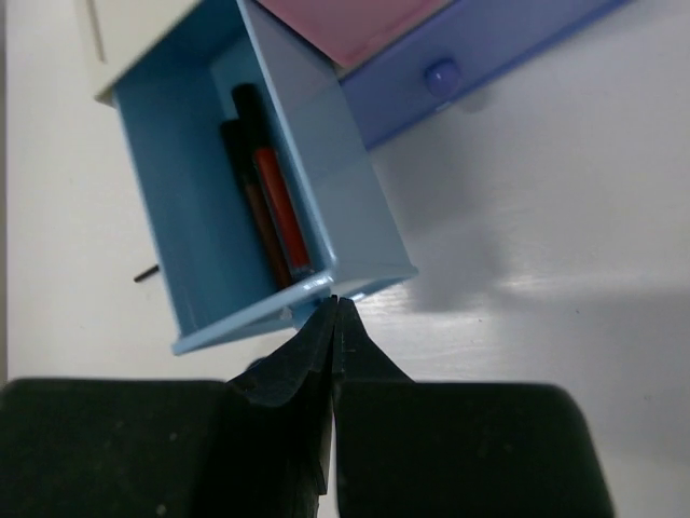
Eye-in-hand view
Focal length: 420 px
Query: Find the distance between the red-brown pencils located at (x=278, y=210) and the spot at pixel (x=74, y=124). I need it in cm. No need to be exact.
Result: 42
Query: Find the distance between the spot at pixel (x=188, y=282) and the open blue drawer located at (x=177, y=194). I need it in cm. No need to be exact.
Result: 4
Query: Find the distance between the spot at pixel (x=155, y=294) and the spot at pixel (x=40, y=135). I need it in cm. No need to be exact.
Result: 31
